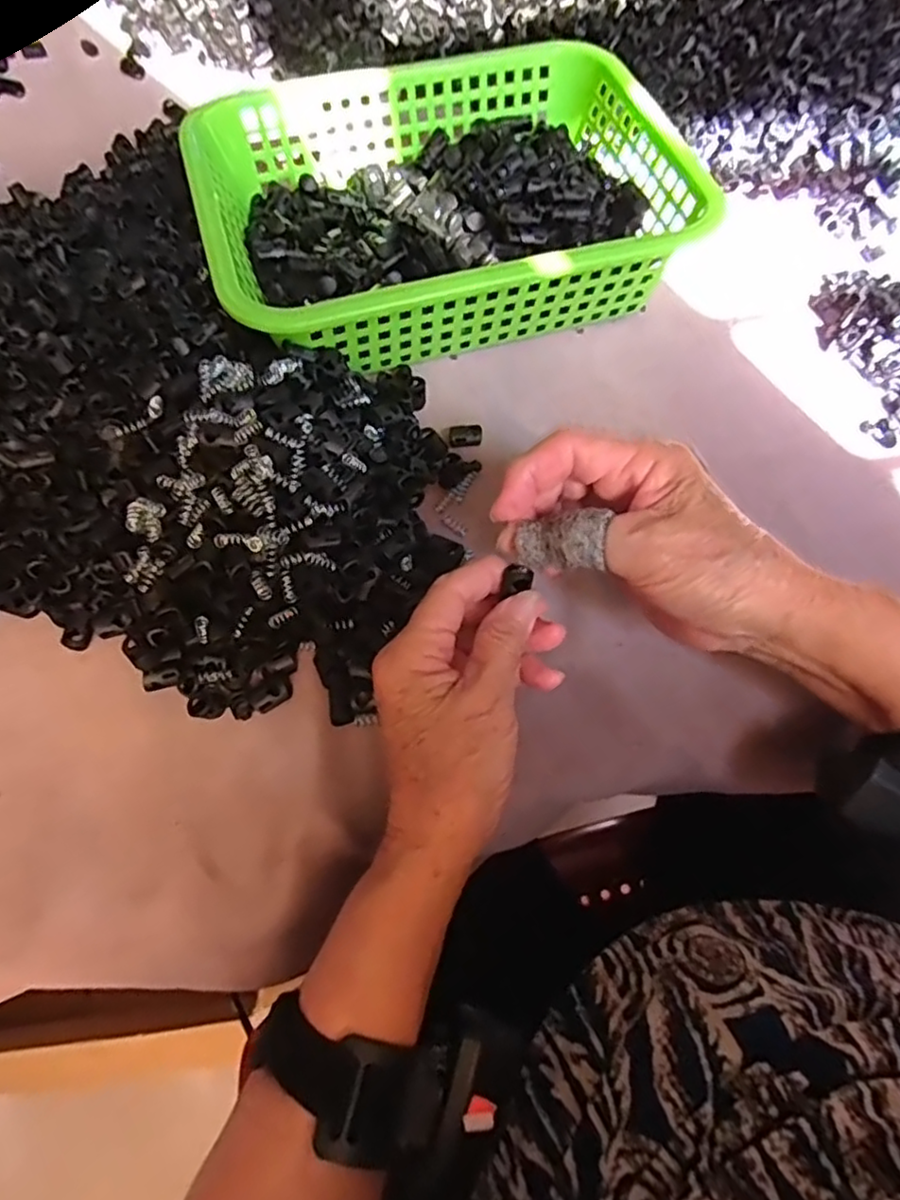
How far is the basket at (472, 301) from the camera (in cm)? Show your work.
Endpoints: (212, 281), (723, 191)
Actual size ≈ 34.0 cm
Size in the image = √((723 − 212)² + (281 − 191)²) = 519 px
Focal length ≈ 640 px
Distance from the camera = focal length × actual size / size in the image = 640 × 34.0 / 519 = 41.9 cm
